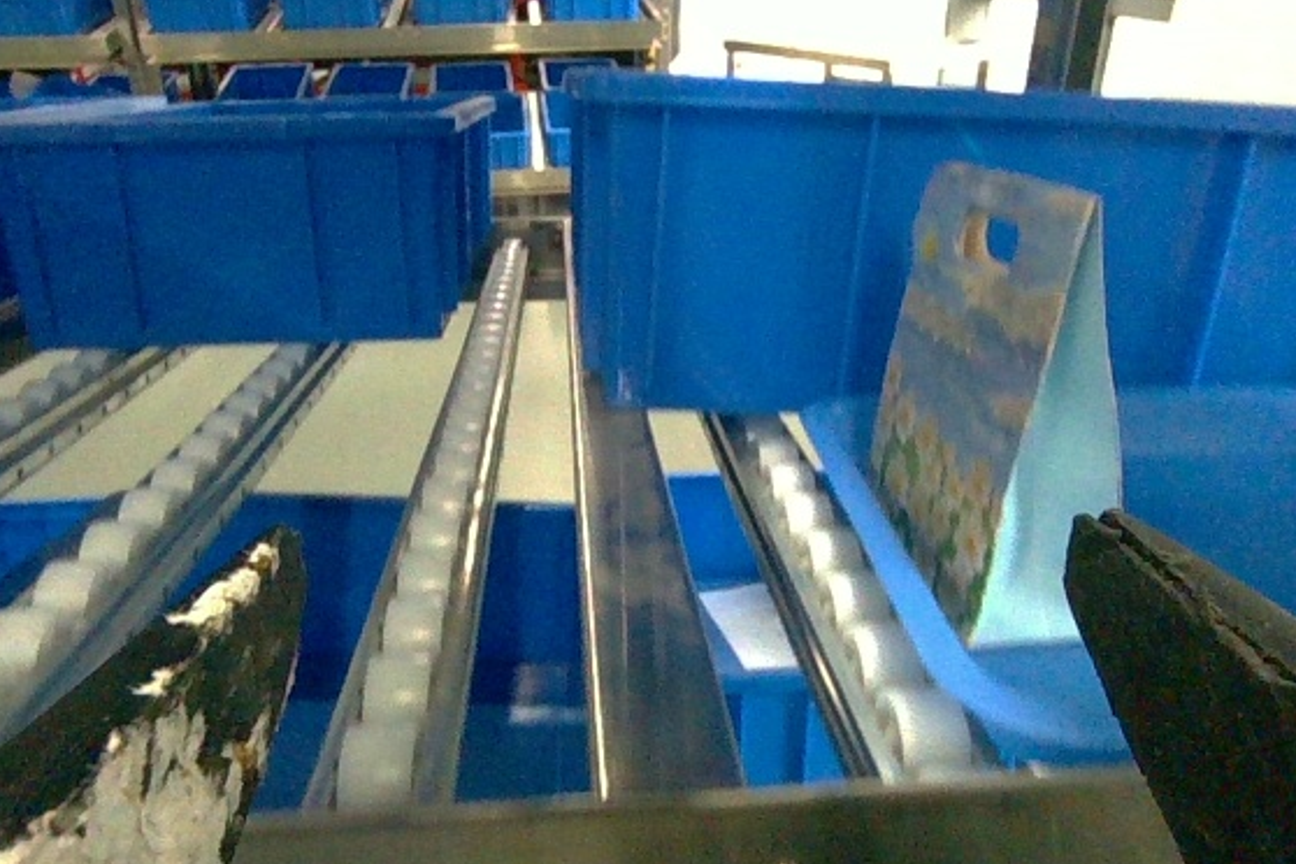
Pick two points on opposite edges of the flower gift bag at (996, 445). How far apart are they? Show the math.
Physical size ≈ 16.2 cm
Edges: (996, 173), (996, 642)
Size in the image = 642 - 173 = 469 px
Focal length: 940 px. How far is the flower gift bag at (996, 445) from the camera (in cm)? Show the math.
Depth = focal length · physical size / size in the image = 940 · 16.2 / 469 = 32.5 cm
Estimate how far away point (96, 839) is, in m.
0.07
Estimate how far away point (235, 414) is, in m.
0.56
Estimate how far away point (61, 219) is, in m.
0.66
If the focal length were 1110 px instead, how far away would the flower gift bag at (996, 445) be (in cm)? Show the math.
Depth = focal length · physical size / size in the image = 1110 · 16.2 / 469 = 38.3 cm
